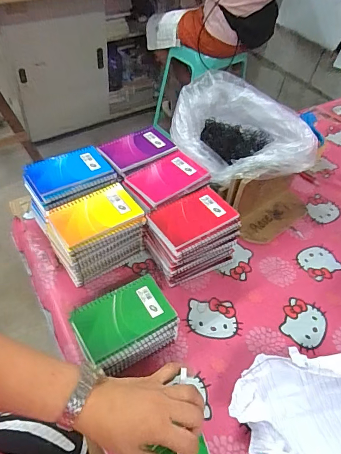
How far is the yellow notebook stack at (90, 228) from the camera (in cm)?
60.9
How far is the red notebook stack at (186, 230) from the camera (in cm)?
62.9
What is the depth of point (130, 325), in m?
0.505
